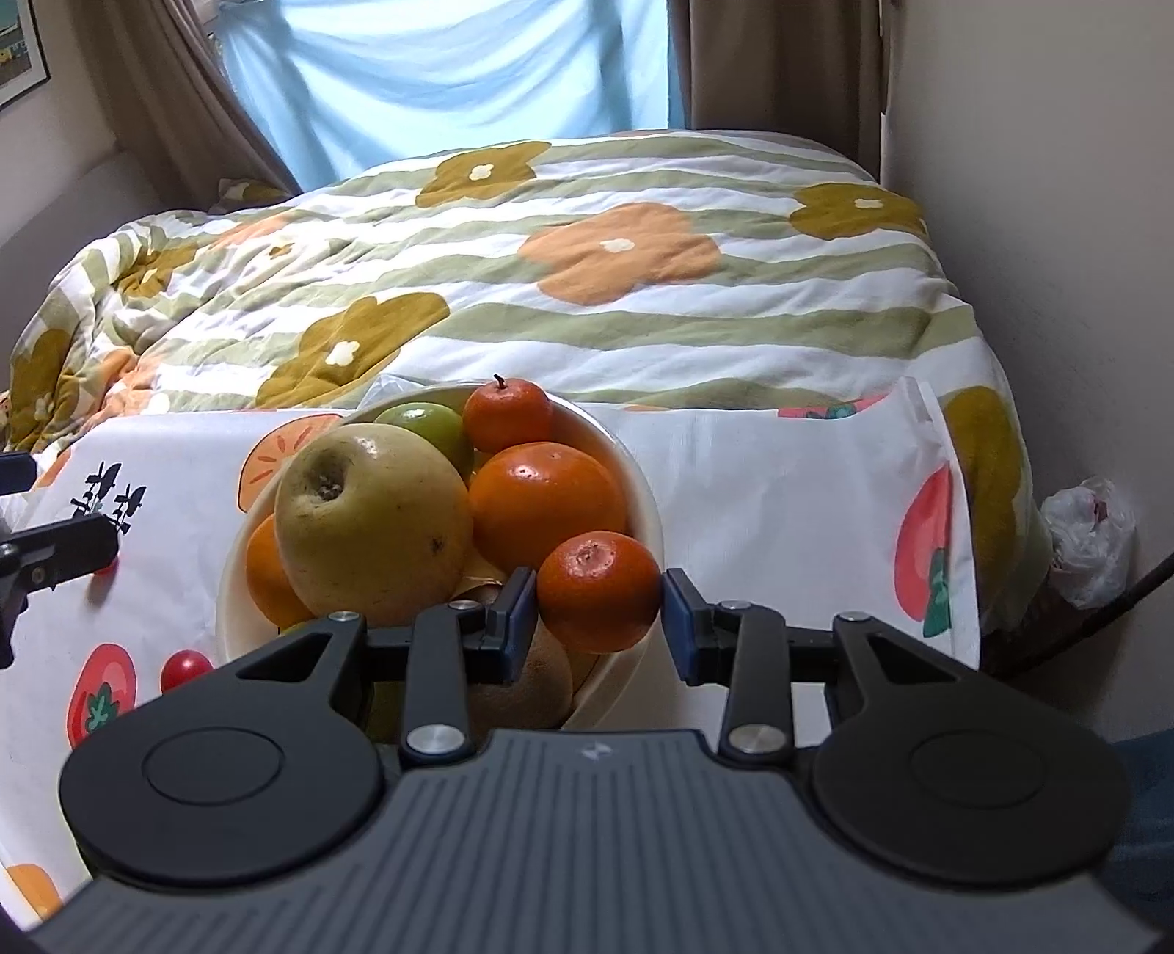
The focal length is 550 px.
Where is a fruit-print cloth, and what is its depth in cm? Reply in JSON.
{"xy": [771, 500], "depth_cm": 24.5}
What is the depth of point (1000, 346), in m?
0.717
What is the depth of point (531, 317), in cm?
66.8
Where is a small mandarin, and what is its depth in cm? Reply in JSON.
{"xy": [600, 591], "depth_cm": 12.6}
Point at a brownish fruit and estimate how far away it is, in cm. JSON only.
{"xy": [547, 679], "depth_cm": 16.6}
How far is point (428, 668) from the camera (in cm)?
7.4
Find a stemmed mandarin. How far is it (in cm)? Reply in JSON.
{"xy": [508, 415], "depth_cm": 23.0}
